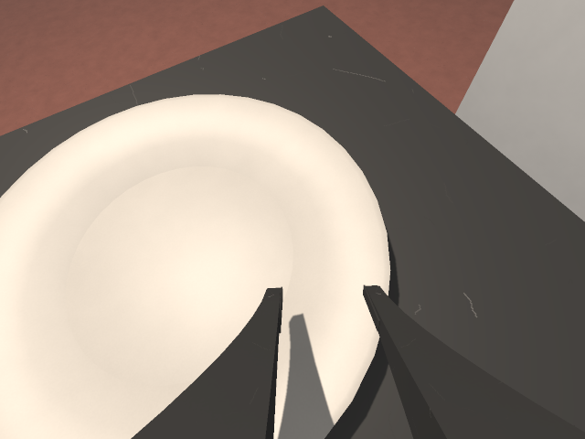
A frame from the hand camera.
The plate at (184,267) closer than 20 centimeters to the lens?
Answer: Yes.
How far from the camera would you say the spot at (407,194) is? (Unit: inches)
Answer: 7.0 inches.
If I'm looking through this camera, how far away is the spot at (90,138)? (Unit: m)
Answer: 0.189 meters.
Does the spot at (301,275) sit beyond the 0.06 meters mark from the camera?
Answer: Yes.
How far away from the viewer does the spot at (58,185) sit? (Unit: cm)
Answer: 17.8 centimeters.
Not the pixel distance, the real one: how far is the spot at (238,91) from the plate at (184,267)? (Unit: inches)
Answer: 5.4 inches.
